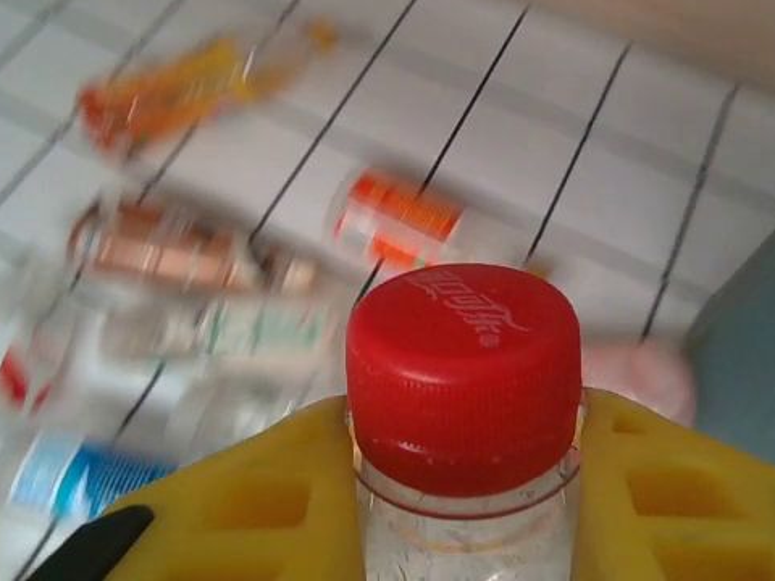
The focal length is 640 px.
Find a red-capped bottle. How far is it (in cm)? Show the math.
Pixel: (462, 351)
Endpoints: (351, 422), (580, 422)
Span in pixels = 580 - 351 = 229 px
Actual span ≈ 2.7 cm
Depth = focal length · actual span / span in pixels = 640 · 2.7 / 229 = 7.5 cm
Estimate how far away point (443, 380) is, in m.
0.067
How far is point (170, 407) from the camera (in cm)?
43.7
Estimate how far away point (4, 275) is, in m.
0.477
